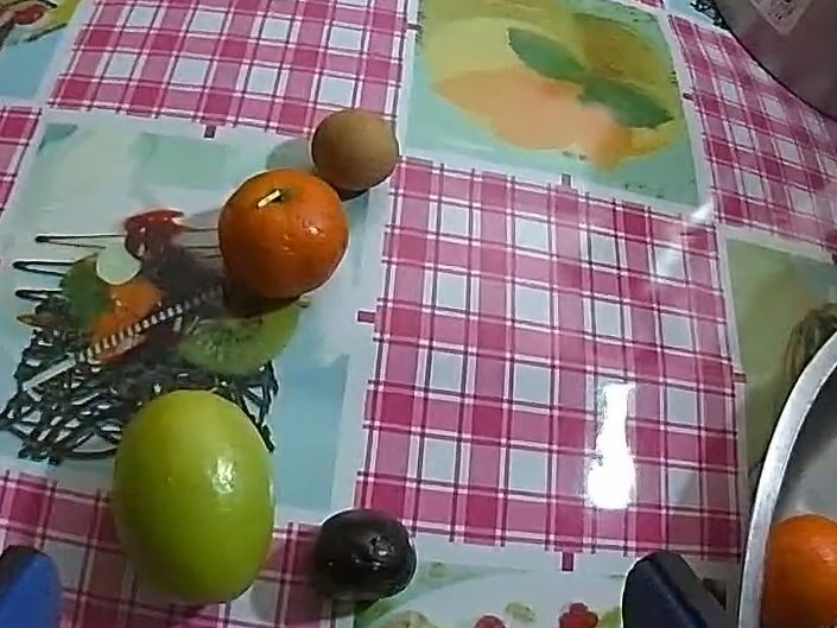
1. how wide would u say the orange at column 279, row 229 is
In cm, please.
3.5
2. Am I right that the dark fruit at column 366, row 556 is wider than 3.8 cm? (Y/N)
N
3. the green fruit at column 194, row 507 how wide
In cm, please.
3.7
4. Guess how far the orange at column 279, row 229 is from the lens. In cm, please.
19.0
